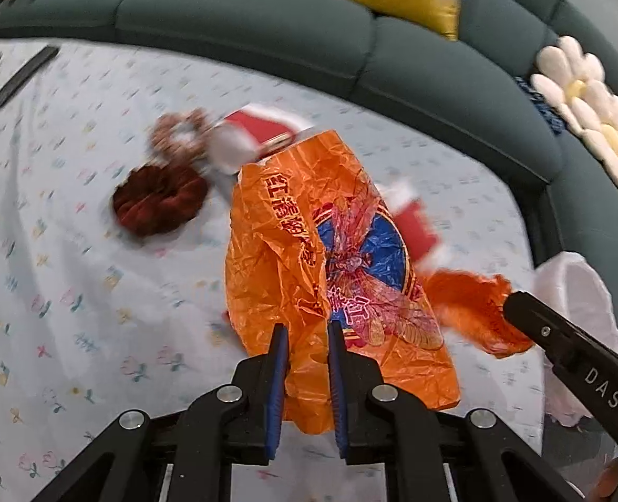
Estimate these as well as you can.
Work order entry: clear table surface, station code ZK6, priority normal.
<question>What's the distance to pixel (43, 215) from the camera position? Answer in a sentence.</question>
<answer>The z-distance from the camera to pixel (43, 215) is 22.8 cm.</answer>
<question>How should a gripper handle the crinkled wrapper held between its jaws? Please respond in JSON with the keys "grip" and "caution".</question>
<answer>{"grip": "light but secure pinch", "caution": "Move slowly, as the thin material may tear or slip."}</answer>
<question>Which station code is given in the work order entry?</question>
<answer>ZK6</answer>
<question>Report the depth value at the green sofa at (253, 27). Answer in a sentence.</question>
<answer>From the lens, the green sofa at (253, 27) is about 63.4 cm away.</answer>
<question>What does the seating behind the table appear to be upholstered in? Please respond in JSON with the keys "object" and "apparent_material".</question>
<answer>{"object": "seating behind the table", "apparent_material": "leather or a leather-like material"}</answer>
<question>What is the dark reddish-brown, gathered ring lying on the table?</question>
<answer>A hair scrunchie</answer>
